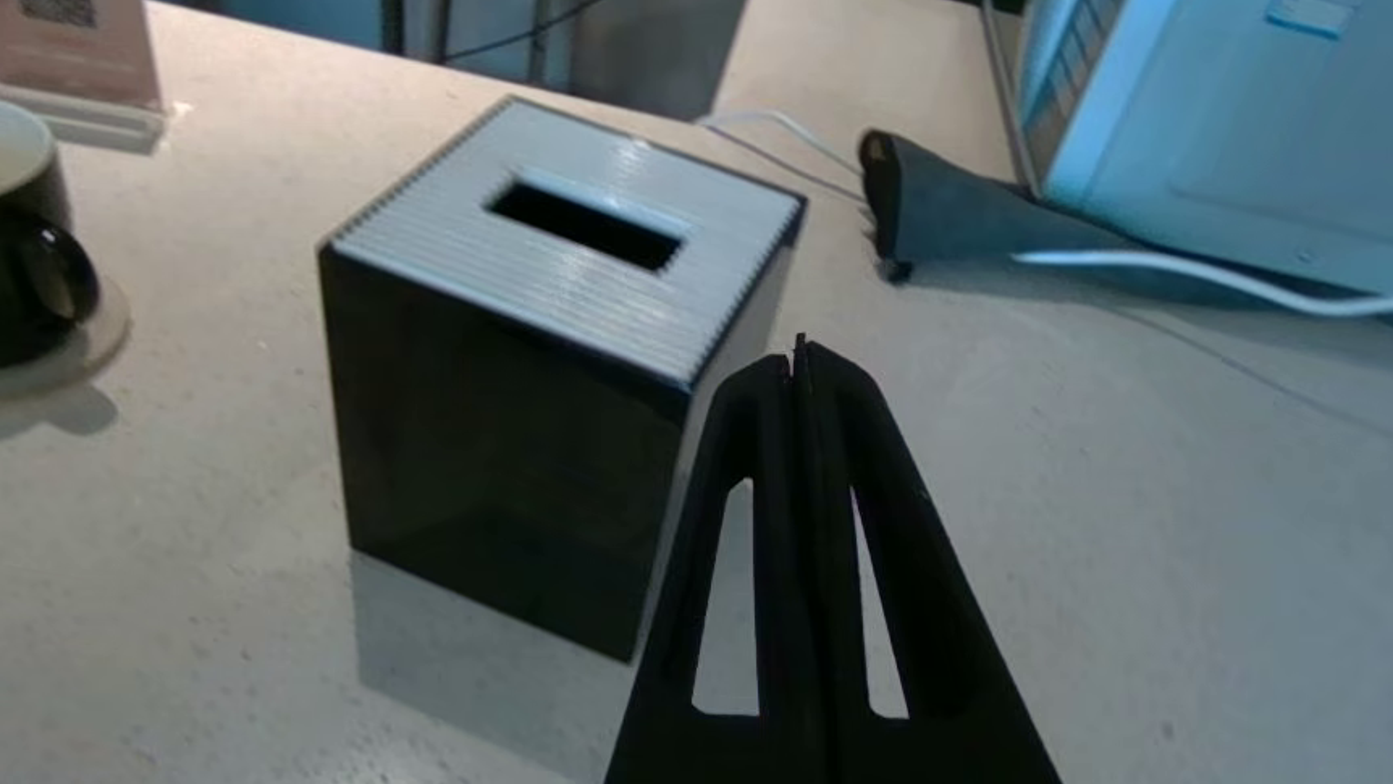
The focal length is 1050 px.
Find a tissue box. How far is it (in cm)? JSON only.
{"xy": [556, 273], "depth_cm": 33.8}
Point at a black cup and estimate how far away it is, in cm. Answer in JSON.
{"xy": [4, 265], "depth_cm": 43.0}
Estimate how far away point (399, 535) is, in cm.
40.6
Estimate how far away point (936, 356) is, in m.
0.594
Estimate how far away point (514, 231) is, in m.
0.351
